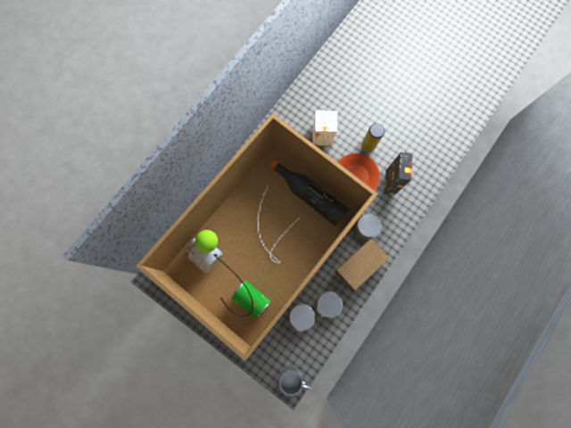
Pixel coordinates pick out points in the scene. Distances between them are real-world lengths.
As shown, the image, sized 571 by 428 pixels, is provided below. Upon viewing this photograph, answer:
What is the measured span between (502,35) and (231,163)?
46.90 inches

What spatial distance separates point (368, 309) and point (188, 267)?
1.239 metres

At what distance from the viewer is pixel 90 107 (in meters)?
2.467

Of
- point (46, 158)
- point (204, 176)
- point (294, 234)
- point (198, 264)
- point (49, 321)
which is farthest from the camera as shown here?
point (46, 158)

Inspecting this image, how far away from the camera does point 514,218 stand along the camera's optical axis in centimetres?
142.3

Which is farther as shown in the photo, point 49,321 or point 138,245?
point 49,321

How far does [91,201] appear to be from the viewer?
92.20 inches

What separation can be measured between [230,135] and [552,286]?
1139 mm

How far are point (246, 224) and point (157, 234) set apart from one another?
390 mm

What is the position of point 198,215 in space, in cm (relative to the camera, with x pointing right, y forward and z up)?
(-27.0, 125.6, -0.4)

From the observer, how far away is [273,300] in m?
1.325

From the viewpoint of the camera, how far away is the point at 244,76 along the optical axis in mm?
1322

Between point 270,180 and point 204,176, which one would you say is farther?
point 204,176

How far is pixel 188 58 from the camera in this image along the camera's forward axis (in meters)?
2.551

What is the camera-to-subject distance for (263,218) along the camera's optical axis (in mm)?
1383

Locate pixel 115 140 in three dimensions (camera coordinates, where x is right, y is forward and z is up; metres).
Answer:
(-1.020, 2.424, 0.442)

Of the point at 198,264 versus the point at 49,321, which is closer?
the point at 198,264

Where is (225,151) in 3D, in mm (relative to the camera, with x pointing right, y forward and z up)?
(-240, 1611, 251)

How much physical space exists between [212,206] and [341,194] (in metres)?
0.435

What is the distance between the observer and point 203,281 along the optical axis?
1.334 m

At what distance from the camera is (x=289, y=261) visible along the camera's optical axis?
4.440 feet

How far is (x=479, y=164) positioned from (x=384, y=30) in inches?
49.27

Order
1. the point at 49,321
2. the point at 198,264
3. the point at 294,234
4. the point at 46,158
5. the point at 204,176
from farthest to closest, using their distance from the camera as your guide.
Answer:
the point at 46,158 → the point at 49,321 → the point at 204,176 → the point at 294,234 → the point at 198,264
